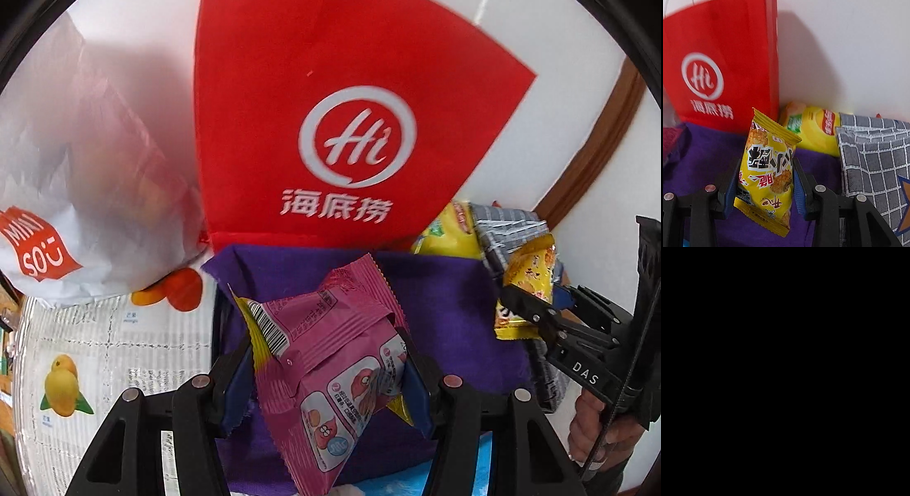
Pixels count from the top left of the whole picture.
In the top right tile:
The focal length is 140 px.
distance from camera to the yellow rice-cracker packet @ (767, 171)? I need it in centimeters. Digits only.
8.6

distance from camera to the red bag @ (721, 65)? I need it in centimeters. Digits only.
16.4

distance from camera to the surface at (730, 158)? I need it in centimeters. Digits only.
25.1

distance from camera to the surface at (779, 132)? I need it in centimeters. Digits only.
10.2

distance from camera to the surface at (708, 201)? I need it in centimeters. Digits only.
5.7

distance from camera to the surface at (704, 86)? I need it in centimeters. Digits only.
19.3

